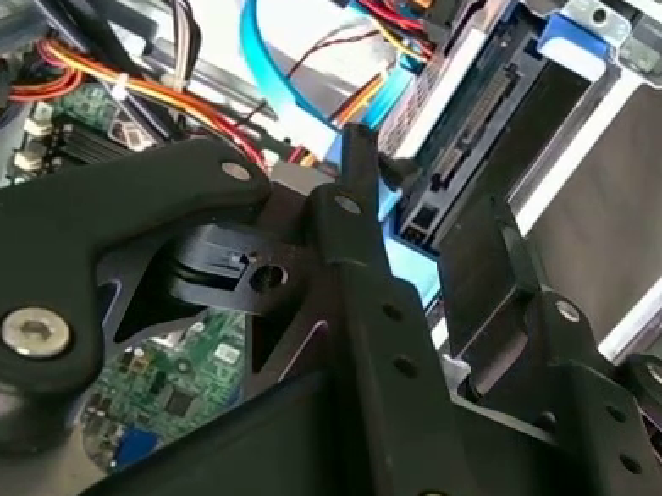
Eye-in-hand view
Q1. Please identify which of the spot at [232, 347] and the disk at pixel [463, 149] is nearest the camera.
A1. The disk at pixel [463, 149] is in front.

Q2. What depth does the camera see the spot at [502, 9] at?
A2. Its depth is about 17.0 cm.

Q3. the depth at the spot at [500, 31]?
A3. Close to 17.0 cm.

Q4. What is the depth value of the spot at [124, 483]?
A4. Roughly 6.4 cm from the viewpoint.

